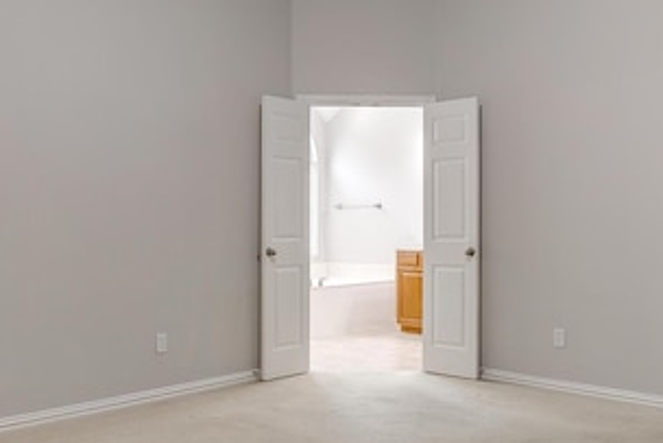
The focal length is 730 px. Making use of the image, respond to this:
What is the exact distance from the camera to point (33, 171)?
3.95 meters

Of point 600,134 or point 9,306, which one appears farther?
point 600,134

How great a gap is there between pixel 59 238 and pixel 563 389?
11.0 ft

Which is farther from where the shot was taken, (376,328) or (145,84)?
(376,328)

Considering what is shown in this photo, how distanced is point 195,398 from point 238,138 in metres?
1.79

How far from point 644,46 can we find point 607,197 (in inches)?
37.5

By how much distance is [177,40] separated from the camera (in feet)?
15.5

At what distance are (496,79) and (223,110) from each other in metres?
1.97

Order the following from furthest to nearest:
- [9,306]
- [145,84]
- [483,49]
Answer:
1. [483,49]
2. [145,84]
3. [9,306]

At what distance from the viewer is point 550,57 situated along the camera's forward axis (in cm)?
504

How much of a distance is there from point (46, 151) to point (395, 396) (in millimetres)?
2603

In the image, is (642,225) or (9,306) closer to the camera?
(9,306)

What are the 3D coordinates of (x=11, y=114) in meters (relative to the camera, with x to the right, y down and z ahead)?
(-1.71, -0.57, 3.86)

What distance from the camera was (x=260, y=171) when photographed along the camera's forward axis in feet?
17.2

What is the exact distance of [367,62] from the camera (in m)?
5.58

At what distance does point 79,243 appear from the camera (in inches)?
164

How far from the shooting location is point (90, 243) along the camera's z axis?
13.8 ft

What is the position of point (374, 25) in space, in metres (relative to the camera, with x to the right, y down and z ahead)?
(0.32, -1.50, 5.60)

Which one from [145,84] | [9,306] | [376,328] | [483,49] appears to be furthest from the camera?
[376,328]

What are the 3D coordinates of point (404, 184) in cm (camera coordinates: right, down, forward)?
(91, -47, 922)

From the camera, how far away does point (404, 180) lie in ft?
30.3

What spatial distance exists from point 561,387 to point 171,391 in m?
2.58

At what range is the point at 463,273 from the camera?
537 centimetres
